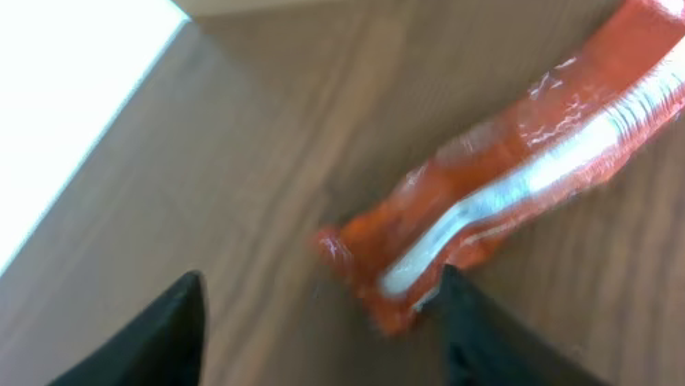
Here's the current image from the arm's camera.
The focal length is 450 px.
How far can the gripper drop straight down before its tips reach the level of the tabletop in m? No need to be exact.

The tips are 0.10m up.

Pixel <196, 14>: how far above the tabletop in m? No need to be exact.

Its height is 0.02m.

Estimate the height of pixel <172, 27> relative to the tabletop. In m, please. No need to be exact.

It's 0.03m up.

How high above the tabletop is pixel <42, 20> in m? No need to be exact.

It's 0.13m up.

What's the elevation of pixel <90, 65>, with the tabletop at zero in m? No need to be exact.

It's 0.07m up.

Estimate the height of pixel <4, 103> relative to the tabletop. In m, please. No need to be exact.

Its height is 0.11m.

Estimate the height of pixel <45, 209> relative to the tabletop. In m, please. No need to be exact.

It's 0.02m up.

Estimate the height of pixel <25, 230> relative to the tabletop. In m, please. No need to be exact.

Its height is 0.02m.

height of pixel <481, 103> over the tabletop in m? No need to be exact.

It's 0.00m up.

